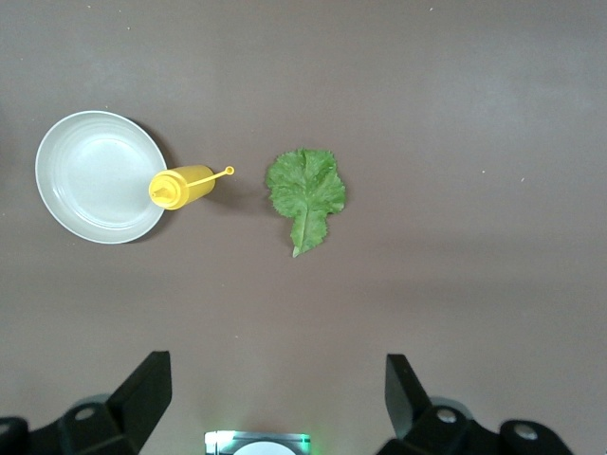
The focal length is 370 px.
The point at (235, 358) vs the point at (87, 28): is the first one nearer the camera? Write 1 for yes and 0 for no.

0

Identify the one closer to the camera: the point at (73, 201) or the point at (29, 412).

The point at (73, 201).

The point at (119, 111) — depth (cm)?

Approximately 54.7 centimetres.

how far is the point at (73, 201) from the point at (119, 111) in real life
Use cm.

Approximately 16.0 centimetres.

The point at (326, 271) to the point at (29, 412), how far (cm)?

Approximately 60.3 centimetres.

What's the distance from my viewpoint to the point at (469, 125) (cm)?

Approximately 55.3 centimetres.

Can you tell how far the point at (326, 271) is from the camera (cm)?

Approximately 60.6 centimetres.

